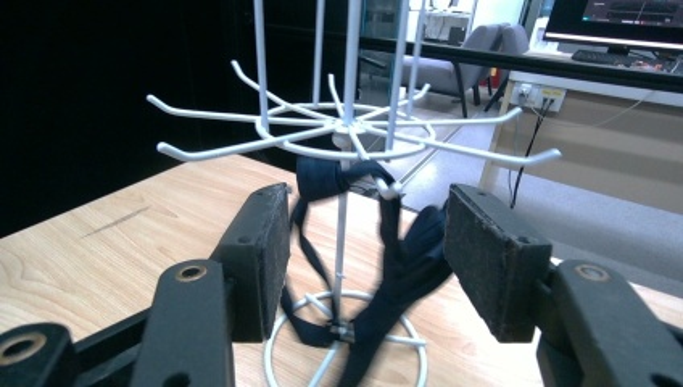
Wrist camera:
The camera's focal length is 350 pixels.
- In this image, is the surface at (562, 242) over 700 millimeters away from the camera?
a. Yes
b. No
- a
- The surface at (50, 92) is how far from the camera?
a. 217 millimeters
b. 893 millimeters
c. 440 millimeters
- b
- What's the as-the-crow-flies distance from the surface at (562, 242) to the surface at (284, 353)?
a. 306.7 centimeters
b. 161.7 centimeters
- b
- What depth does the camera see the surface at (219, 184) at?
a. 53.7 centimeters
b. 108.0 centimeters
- a
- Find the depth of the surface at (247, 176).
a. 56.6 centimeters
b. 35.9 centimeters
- a
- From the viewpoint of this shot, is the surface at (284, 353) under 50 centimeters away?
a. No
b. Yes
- b
